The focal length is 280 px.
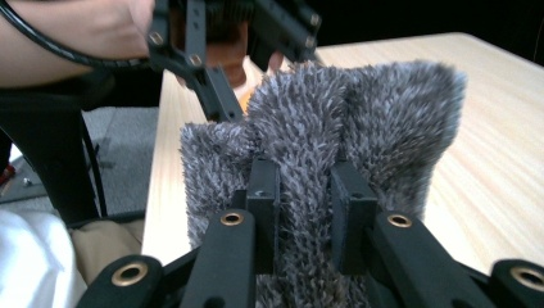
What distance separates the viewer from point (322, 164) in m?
0.088

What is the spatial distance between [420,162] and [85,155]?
48.1cm

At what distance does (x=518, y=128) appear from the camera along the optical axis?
13.04 inches

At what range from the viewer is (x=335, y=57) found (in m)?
0.499

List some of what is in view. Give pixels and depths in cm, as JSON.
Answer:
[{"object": "fuzzy grey sock", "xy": [334, 135], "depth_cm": 8.9}]

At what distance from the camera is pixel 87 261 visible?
296mm

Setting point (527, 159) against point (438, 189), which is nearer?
point (438, 189)

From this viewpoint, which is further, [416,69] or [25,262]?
[25,262]

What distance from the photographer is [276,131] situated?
0.290 feet

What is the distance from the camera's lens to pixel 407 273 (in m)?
0.053

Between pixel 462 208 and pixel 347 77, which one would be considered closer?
pixel 347 77

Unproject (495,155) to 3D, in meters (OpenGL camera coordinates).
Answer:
(0.243, -0.001, -0.298)

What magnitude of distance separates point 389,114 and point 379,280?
0.051 metres

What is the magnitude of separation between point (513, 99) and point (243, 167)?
1.493 ft

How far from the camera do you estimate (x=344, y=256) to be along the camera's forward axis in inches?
3.05

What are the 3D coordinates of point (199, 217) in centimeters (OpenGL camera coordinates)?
(-2.5, -2.2, -9.7)

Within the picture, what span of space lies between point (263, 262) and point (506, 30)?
170.0cm

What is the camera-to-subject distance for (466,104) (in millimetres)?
375
